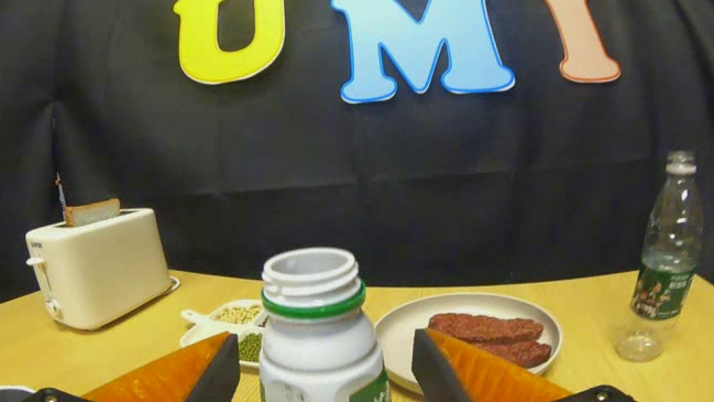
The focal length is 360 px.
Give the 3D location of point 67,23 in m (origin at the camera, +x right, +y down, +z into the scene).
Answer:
(-0.830, -0.599, 0.668)

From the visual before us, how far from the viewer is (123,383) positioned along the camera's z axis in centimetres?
8.4

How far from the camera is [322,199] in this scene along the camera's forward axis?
2.135ft

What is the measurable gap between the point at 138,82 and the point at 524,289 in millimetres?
882

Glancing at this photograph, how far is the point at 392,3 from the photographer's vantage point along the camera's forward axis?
0.57 m

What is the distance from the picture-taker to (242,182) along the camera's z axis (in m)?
0.67

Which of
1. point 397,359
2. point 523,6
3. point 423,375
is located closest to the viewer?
point 423,375

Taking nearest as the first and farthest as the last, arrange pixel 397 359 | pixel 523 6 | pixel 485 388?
1. pixel 485 388
2. pixel 397 359
3. pixel 523 6

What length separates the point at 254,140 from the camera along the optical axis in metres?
0.65

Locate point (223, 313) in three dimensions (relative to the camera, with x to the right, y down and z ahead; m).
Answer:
(-0.165, 0.164, 0.413)

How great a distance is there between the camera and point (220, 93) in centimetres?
64.3

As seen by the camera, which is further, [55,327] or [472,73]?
[472,73]

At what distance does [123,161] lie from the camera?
69.8 cm

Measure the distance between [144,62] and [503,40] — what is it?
0.75m

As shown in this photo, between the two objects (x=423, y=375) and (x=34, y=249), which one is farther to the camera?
(x=34, y=249)

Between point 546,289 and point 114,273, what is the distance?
1.982 ft

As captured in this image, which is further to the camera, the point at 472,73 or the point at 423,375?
the point at 472,73

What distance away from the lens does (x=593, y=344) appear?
0.30 metres

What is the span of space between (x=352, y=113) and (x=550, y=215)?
1.370 ft

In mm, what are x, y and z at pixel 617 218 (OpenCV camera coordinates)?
(513, 41, 572)

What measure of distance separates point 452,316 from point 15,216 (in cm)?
97.7

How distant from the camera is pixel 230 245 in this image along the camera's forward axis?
27.20 inches

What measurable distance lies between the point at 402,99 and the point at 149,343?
57.1cm
